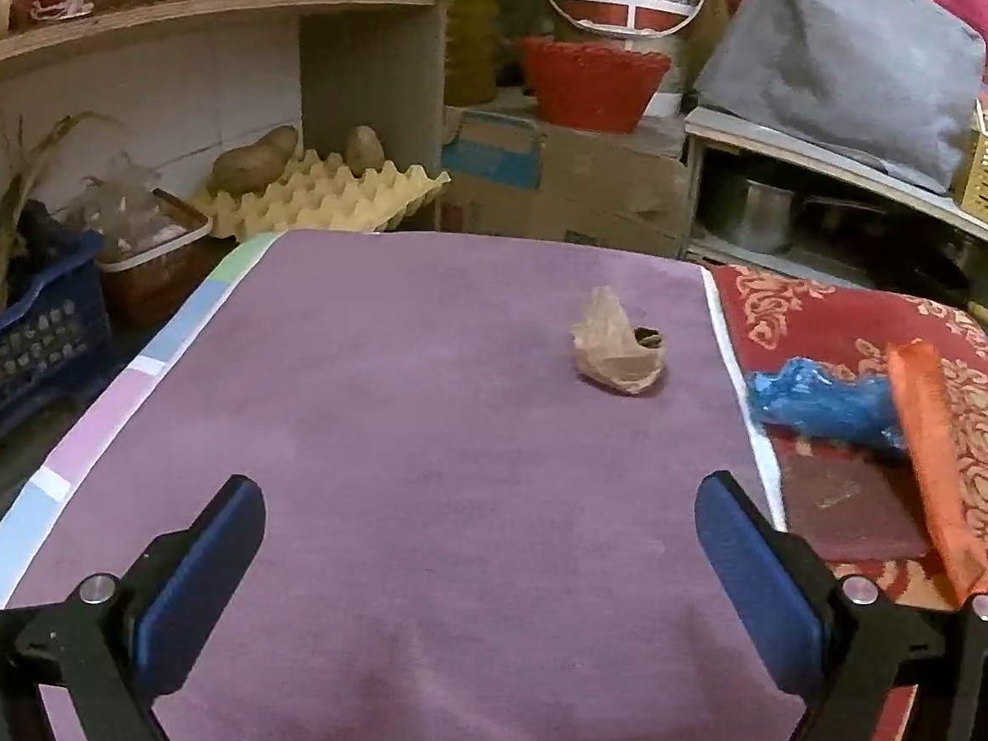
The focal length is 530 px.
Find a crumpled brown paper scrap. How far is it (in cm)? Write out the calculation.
Pixel: (616, 350)
Edges: (581, 316), (649, 388)
Size in the image = √((649 − 581)² + (388 − 316)²) = 99 px
Real size ≈ 5.4 cm
Depth = focal length × real size ÷ size in the image = 530 × 5.4 ÷ 99 = 28.9 cm
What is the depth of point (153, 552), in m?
0.073
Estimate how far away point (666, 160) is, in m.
0.607
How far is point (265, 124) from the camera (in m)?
0.743
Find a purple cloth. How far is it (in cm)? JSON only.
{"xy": [392, 473], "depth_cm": 22.9}
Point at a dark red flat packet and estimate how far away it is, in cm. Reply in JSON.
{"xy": [846, 503], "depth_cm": 19.3}
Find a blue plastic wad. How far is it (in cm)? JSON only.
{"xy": [820, 400], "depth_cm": 23.3}
